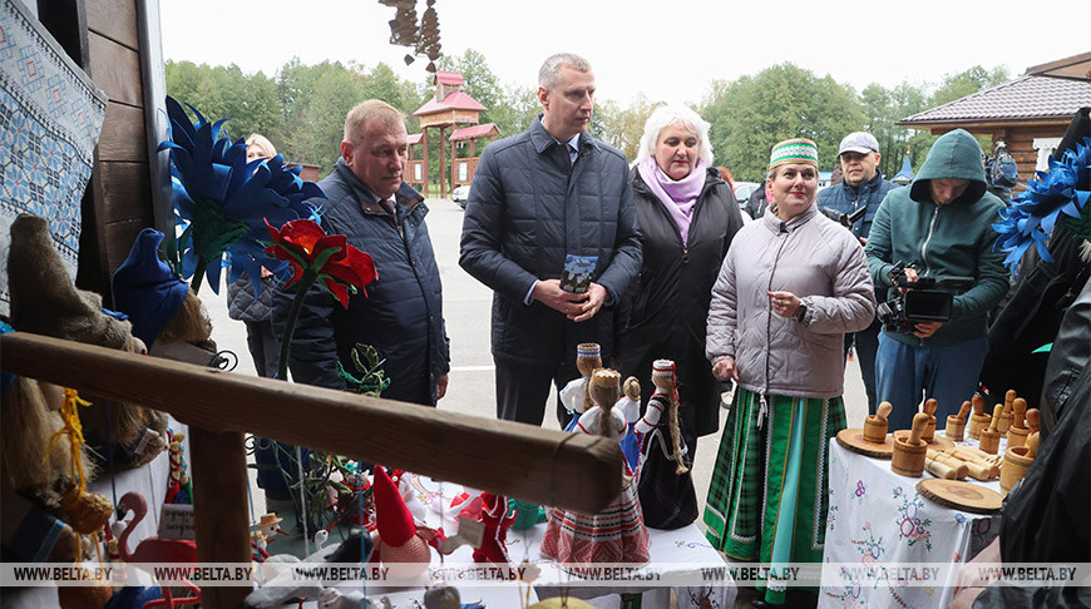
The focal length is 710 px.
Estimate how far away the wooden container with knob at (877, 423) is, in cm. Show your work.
Endpoints: (883, 401), (874, 443)
Physical size ≈ 11.8 cm
Apparent size = √((883 − 874)² + (443 − 401)²) = 43 px
Depth = focal length × physical size ÷ apparent size = 710 × 11.8 ÷ 43 = 194.8 cm
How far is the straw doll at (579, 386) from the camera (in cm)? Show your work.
Endpoints: (590, 343), (568, 431)
Physical size ≈ 18.0 cm
Apparent size = √((590 − 568)² + (431 − 343)²) = 91 px
Depth = focal length × physical size ÷ apparent size = 710 × 18.0 ÷ 91 = 140.4 cm
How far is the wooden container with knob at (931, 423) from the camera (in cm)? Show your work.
Endpoints: (930, 398), (928, 443)
Physical size ≈ 12.0 cm
Apparent size = √((930 − 928)² + (443 − 398)²) = 45 px
Depth = focal length × physical size ÷ apparent size = 710 × 12.0 ÷ 45 = 189.3 cm
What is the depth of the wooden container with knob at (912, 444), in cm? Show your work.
Endpoints: (917, 413), (909, 477)
Physical size ≈ 16.4 cm
Apparent size = √((917 − 909)² + (477 − 413)²) = 64 px
Depth = focal length × physical size ÷ apparent size = 710 × 16.4 ÷ 64 = 181.9 cm
